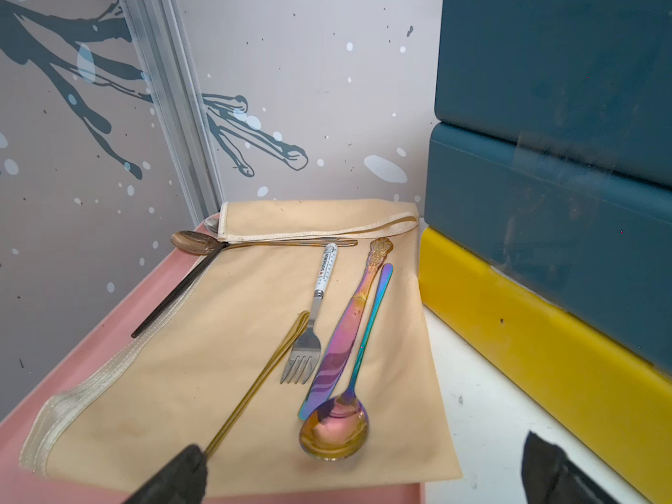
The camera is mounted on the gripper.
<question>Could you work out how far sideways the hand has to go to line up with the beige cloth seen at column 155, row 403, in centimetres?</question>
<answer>The lateral move that lines the hand up with the beige cloth seen at column 155, row 403 is 14.2 centimetres left.</answer>
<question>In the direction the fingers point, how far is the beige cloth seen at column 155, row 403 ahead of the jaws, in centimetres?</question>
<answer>Ignoring sideways offset, the beige cloth seen at column 155, row 403 is ahead of the fingertips along the tool axis by 9.7 centimetres.</answer>
